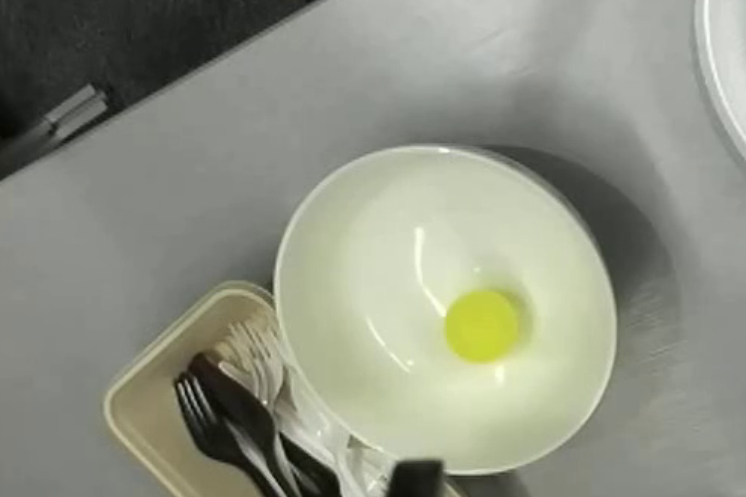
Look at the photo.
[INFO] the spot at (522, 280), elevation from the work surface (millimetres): 16
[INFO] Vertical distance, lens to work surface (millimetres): 549
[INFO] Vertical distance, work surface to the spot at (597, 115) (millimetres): 0
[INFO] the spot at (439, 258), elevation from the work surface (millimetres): 18
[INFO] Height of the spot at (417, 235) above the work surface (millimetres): 20
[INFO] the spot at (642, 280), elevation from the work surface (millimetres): 0
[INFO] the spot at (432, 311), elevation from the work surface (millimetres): 19
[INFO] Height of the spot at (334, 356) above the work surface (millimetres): 56
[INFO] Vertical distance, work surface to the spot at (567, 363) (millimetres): 36
